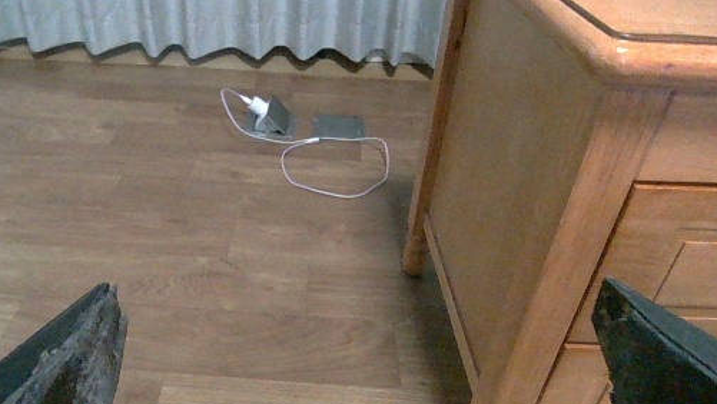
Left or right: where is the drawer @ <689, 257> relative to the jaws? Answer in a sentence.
With the gripper as reference, the drawer @ <689, 257> sits to the right.

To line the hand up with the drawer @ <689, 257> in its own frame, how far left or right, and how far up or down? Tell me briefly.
You'd move 0.267 m right and 0.168 m down.

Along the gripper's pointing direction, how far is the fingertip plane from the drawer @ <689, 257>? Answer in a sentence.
Along the tool axis, the drawer @ <689, 257> sits beyond the tool tip by 0.242 m.

